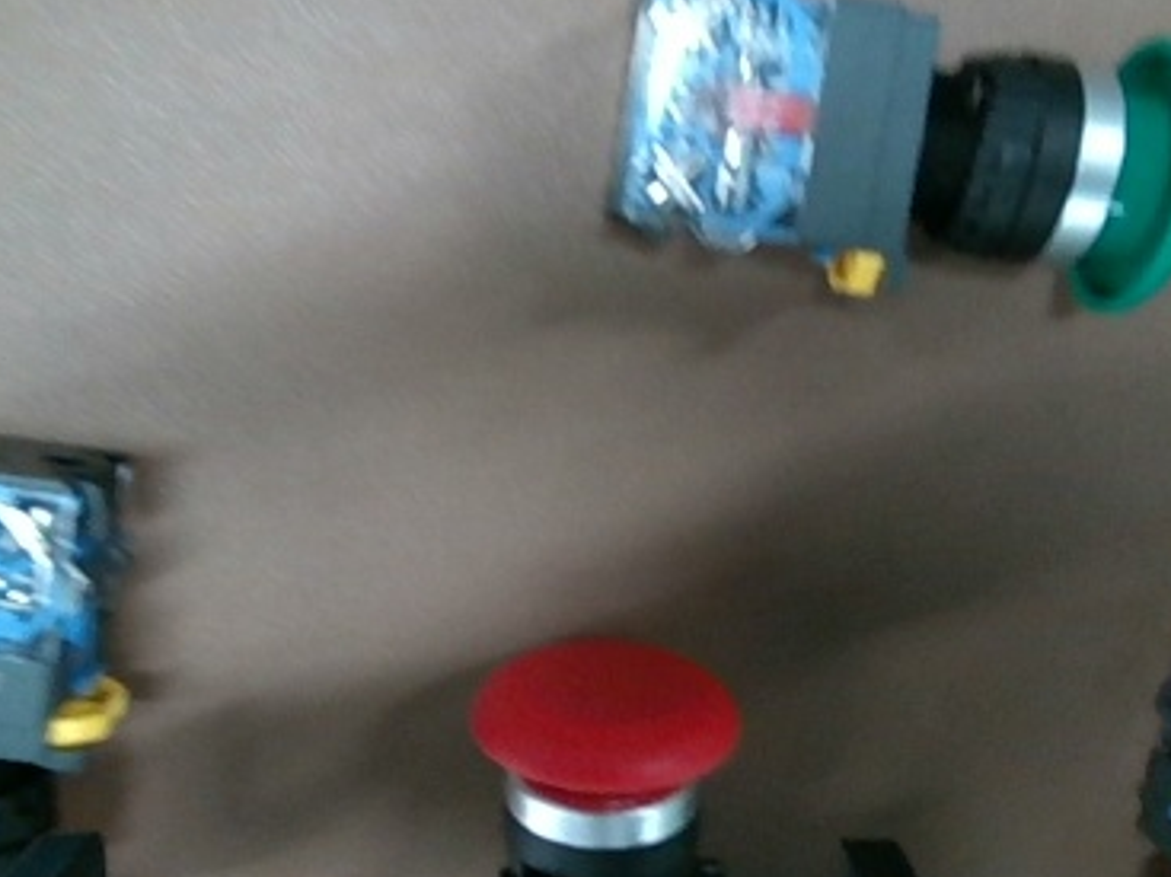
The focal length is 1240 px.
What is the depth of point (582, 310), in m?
0.19
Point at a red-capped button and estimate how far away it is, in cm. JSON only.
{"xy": [601, 719], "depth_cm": 17.4}
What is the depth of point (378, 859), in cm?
20.1
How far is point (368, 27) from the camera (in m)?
0.18
